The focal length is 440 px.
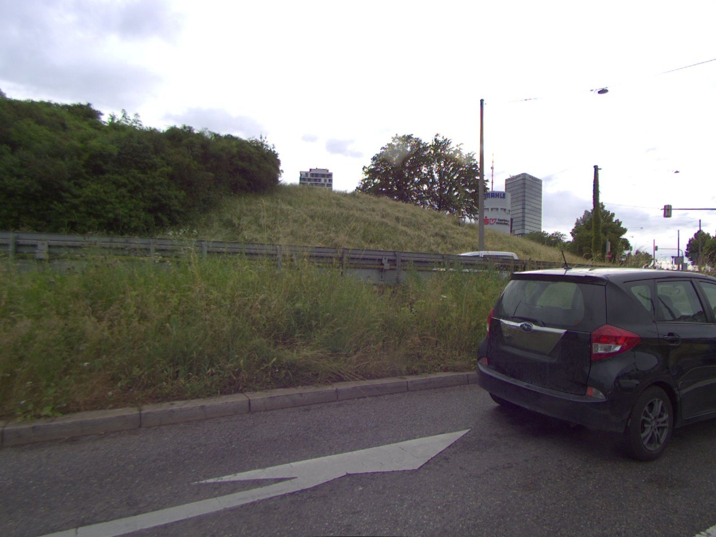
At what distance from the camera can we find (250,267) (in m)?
7.32

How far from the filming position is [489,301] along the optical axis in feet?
14.0

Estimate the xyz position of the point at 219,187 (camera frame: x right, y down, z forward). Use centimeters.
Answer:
(-939, -523, 2990)

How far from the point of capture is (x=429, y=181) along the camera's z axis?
159 ft

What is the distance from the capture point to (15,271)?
18.9 ft

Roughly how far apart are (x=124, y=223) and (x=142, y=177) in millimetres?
2529

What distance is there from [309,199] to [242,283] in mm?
28026

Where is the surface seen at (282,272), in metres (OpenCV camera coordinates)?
(-1.24, 0.06, 7.23)

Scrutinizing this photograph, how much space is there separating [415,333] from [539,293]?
2726mm

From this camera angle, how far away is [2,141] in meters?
19.7

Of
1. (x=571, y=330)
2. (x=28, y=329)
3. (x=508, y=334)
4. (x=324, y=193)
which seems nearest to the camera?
(x=571, y=330)

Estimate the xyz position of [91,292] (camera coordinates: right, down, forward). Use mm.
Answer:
(-3301, 285, 5478)

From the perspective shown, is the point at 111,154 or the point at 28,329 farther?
the point at 111,154

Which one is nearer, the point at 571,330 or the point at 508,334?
the point at 571,330

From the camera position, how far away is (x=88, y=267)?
544 cm

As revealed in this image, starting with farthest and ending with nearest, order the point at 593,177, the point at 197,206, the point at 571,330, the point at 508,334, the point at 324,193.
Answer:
the point at 593,177, the point at 324,193, the point at 197,206, the point at 508,334, the point at 571,330

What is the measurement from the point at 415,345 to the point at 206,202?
77.7 ft

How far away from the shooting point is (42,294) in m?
5.36

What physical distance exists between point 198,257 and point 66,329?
2.09 meters

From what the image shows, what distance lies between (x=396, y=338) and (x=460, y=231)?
1270 inches

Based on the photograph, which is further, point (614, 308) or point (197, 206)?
point (197, 206)

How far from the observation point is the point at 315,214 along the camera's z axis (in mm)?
29812

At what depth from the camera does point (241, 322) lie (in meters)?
5.79
